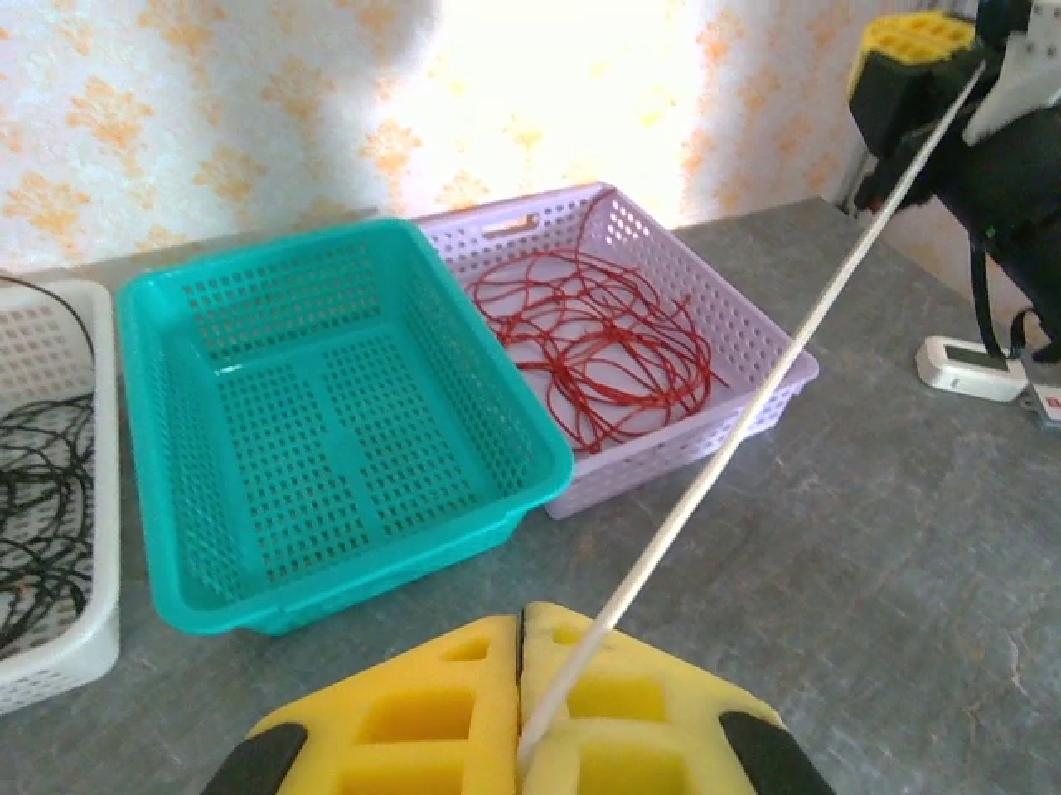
I'm curious how wide the teal basket located at <340, 438> is. Report lengths in centimetres.
26.1 cm
Say which is nearer to the lens: the lilac basket located at <476, 239> or the teal basket located at <340, 438>.
the teal basket
What's the camera depth reading for the white basket located at <45, 363> (centimetres)?
55.8 cm
